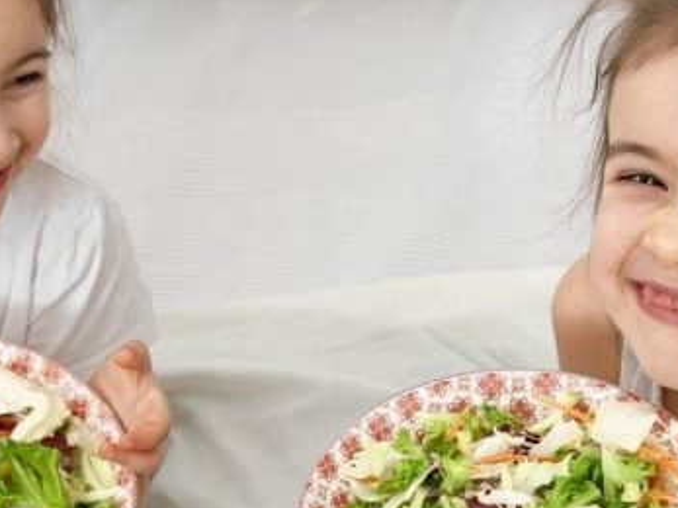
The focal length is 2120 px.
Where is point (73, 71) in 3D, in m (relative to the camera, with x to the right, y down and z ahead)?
(-0.24, -0.16, 1.87)

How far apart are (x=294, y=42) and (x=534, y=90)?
0.84ft

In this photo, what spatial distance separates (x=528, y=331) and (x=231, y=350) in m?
0.25

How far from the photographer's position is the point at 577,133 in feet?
6.53

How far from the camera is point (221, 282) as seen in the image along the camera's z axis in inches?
74.1

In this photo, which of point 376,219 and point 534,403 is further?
point 376,219

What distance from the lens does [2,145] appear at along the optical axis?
1.31 metres

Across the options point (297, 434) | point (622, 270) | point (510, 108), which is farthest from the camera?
point (510, 108)

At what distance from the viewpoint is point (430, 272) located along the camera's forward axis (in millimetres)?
1885

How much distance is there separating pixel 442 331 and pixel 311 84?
0.39 meters

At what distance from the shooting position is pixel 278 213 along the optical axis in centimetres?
193

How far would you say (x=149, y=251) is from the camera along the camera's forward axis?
1.90 meters

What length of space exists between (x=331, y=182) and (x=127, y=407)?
59 centimetres

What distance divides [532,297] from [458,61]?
352 millimetres

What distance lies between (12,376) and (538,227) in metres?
0.70

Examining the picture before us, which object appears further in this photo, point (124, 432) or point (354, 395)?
point (354, 395)

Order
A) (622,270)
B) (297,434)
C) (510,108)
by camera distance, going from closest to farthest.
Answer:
(622,270) → (297,434) → (510,108)

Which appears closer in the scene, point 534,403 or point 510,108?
point 534,403

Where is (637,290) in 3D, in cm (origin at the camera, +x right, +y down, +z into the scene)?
(18, 2, 125)

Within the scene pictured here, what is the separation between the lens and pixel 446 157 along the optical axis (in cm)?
198

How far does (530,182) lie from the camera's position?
76.6 inches

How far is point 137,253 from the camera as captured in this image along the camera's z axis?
1894mm

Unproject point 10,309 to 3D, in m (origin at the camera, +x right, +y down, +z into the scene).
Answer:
(-0.23, 0.04, 1.51)
